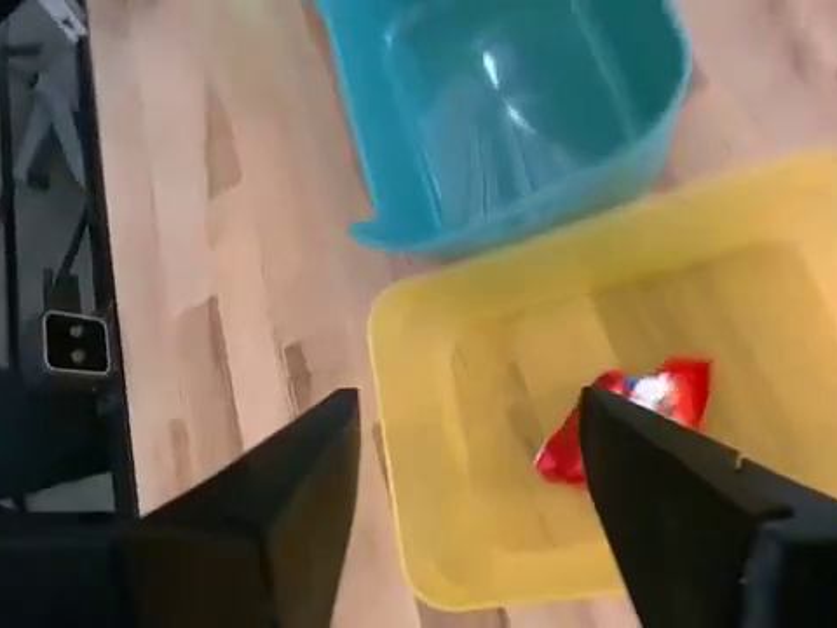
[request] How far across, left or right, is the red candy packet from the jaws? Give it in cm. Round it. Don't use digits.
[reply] Nine centimetres to the right
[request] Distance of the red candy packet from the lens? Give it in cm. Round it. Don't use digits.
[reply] Twenty-two centimetres
